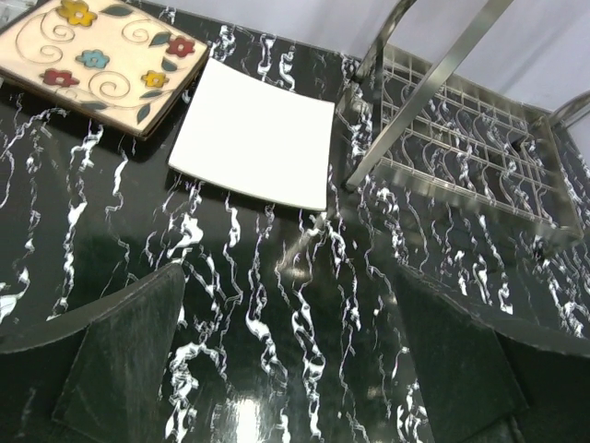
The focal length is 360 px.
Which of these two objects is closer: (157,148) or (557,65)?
(157,148)

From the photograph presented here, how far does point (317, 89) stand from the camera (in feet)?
2.056

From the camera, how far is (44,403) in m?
0.064

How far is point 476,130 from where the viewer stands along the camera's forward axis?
73.3 cm

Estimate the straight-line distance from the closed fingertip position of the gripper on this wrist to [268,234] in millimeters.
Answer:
317

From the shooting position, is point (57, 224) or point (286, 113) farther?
point (286, 113)

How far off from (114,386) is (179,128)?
17.81 inches

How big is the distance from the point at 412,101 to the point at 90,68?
0.408 metres

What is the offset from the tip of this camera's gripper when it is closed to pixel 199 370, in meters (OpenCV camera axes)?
(-0.097, 0.130, 0.217)

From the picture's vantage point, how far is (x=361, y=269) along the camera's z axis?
0.488 metres

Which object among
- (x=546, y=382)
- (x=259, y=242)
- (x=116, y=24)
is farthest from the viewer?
(x=116, y=24)

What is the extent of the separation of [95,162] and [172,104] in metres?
0.126

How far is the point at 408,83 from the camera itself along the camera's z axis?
2.265 ft

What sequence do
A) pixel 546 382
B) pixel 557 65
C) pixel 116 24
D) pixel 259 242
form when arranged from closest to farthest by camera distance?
pixel 546 382 → pixel 259 242 → pixel 116 24 → pixel 557 65

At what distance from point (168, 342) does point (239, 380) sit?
10.81 inches

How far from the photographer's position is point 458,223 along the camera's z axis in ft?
1.944

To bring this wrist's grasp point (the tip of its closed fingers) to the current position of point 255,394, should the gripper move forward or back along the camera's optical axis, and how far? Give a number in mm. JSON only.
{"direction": "forward", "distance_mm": 225}

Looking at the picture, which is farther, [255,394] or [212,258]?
[212,258]

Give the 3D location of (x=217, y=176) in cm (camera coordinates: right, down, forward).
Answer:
(-10.0, -6.1, 45.3)

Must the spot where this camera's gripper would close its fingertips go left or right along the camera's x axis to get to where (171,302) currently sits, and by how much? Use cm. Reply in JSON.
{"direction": "left", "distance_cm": 4.4}

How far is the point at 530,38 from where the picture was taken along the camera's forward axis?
2.282 feet

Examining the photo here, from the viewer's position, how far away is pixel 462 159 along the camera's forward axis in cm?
67.5

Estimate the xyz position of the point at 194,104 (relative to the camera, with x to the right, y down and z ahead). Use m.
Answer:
(-0.140, -0.164, 0.490)

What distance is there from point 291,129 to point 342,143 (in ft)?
0.331

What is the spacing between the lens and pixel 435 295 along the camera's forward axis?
0.109m

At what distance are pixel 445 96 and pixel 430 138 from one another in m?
0.129

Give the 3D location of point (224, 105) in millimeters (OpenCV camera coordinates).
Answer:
(-102, -169, 510)
